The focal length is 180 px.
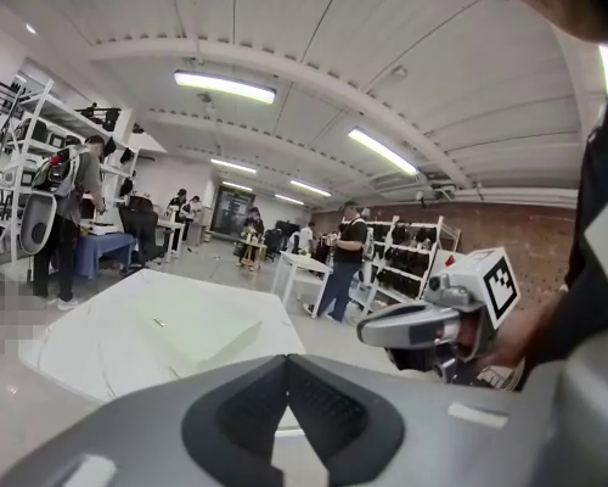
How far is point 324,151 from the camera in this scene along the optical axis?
3.619 meters

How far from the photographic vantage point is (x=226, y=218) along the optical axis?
16.984ft

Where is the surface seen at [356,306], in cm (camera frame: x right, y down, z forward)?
(119.0, 135.7, 385.7)

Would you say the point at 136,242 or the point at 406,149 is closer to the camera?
the point at 136,242

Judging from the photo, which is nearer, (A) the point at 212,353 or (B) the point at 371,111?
(A) the point at 212,353

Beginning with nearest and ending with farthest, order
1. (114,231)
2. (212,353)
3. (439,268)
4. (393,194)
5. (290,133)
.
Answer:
1. (212,353)
2. (114,231)
3. (439,268)
4. (290,133)
5. (393,194)

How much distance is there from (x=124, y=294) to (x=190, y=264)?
3227mm

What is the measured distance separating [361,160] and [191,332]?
3.950 meters

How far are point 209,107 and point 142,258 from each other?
2313 mm

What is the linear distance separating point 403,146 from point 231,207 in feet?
14.711

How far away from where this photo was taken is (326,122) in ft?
8.634

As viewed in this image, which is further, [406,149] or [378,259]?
[378,259]

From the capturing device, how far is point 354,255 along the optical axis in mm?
2468

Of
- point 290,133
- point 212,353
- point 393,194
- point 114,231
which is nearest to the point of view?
point 212,353

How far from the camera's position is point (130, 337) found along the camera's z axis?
287mm

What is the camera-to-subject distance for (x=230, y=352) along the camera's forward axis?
361mm

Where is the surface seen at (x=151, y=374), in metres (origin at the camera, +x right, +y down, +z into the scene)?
(-0.293, 0.250, 0.227)

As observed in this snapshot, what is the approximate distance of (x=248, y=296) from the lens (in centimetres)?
80.9

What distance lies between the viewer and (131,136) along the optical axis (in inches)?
147.43

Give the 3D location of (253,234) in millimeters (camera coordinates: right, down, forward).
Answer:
(-1041, -203, 3717)

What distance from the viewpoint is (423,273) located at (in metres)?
2.589

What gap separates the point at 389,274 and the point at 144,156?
23.466 ft

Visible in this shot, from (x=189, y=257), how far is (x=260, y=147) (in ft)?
9.940
